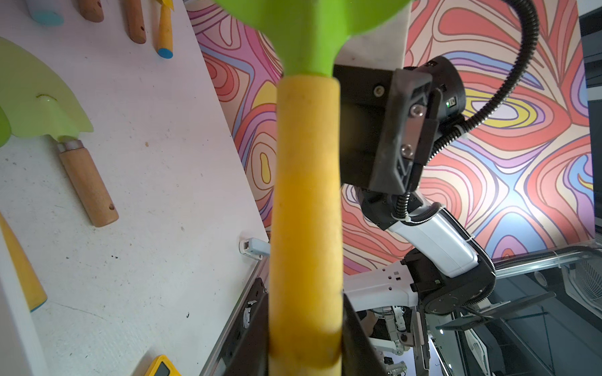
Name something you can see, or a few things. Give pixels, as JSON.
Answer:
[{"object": "handle", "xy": [306, 208]}]

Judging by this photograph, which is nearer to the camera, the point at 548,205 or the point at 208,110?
the point at 208,110

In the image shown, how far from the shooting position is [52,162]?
8.81 inches

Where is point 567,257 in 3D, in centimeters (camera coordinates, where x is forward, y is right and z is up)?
(63.7, 75.2, -18.2)

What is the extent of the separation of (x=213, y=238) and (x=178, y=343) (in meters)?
0.17

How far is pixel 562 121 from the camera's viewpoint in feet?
1.88

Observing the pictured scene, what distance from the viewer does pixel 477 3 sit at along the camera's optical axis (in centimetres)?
53.2

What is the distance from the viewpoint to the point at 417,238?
0.32 meters

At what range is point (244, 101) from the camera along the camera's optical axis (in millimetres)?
652

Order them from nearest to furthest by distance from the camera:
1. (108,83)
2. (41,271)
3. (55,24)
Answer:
(41,271)
(55,24)
(108,83)

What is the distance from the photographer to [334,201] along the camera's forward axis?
0.217 feet

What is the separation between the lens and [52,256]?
20.6cm

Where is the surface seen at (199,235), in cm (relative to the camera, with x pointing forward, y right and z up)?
(39.9, -17.8, -7.7)

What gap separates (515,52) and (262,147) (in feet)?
2.28

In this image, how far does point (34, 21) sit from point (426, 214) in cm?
49.8

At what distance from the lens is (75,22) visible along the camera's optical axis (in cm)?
27.6

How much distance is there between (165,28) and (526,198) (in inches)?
38.07

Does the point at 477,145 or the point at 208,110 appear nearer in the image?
the point at 208,110
